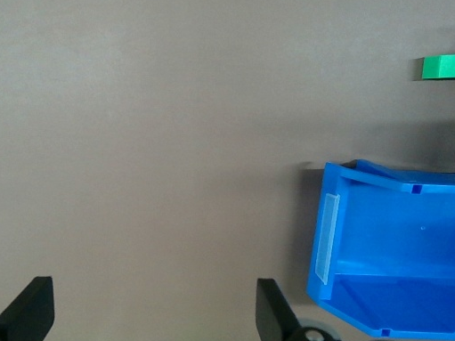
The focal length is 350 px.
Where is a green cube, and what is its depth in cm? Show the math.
Location: (440, 66)
Opposite edges: (440, 55), (440, 79)
Apparent size = 79 - 55 = 24 px
True size ≈ 3.6 cm
Distance from the camera = focal length * true size / apparent size = 350 * 3.6 / 24 = 52.5 cm
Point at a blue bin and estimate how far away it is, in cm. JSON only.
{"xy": [334, 246], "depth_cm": 55.0}
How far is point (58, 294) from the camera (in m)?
0.661
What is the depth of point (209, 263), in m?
0.639
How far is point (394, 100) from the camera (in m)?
0.566
